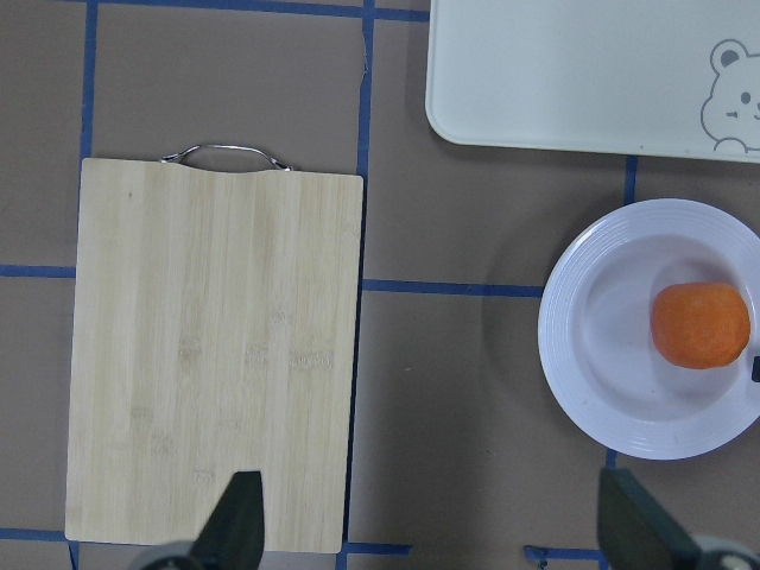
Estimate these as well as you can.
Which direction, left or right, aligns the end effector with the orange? right
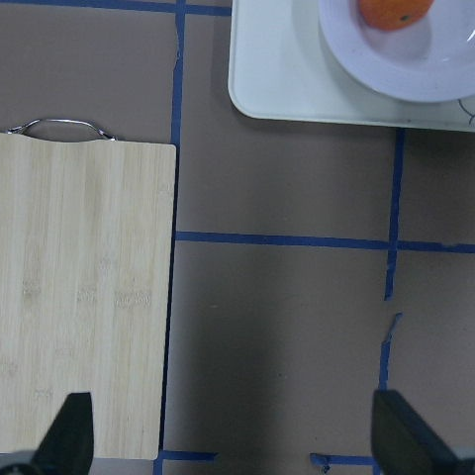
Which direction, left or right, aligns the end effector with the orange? right
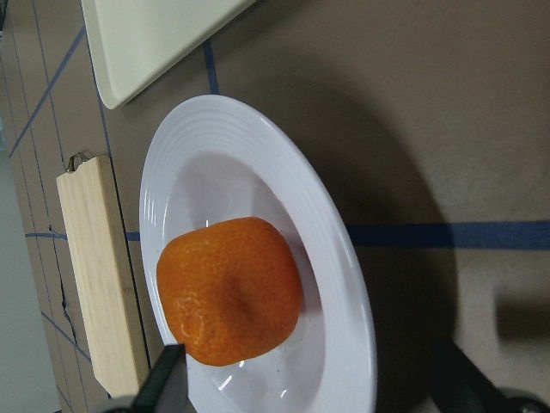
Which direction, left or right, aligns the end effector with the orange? left
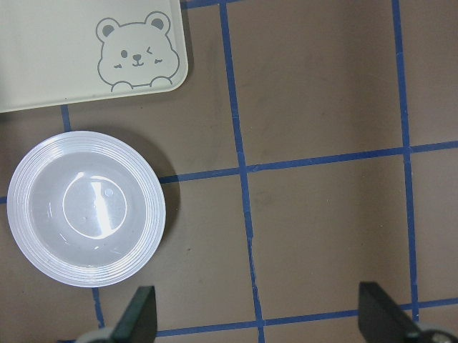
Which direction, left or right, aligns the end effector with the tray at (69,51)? left
